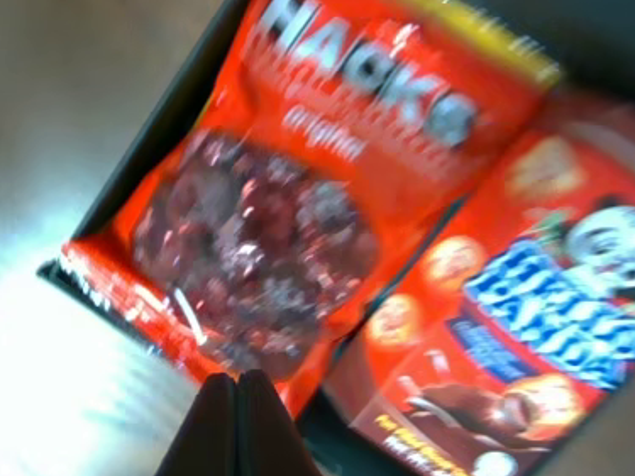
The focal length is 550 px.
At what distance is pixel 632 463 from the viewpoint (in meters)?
0.318

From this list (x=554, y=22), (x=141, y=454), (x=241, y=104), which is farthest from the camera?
(x=141, y=454)

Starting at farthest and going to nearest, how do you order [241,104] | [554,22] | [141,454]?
1. [141,454]
2. [554,22]
3. [241,104]

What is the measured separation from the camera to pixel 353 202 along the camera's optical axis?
20.7cm

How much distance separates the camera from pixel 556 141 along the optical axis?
0.646ft

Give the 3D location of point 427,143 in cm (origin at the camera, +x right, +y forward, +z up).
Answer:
(3.9, 20.7, 3.5)

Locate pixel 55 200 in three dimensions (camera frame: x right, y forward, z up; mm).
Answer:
(-135, 266, 19)

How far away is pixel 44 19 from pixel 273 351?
0.191 metres

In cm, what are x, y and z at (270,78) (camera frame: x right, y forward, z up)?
(-1.8, 20.2, 5.9)

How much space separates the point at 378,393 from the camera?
0.682 ft

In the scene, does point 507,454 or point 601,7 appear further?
point 601,7

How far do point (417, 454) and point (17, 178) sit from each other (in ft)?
0.734

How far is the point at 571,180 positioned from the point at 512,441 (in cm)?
9.3

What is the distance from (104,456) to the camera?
0.301 m

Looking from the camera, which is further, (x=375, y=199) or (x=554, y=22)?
(x=554, y=22)

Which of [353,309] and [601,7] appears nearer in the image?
[353,309]

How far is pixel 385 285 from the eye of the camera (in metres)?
0.216

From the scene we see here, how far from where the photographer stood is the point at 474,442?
210 millimetres

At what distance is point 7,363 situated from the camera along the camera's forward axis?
28.4 centimetres

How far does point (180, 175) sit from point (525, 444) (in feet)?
0.518

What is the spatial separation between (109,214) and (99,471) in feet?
0.576

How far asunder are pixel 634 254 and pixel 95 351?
24.6 centimetres

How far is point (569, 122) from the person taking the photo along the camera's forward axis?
19.7cm
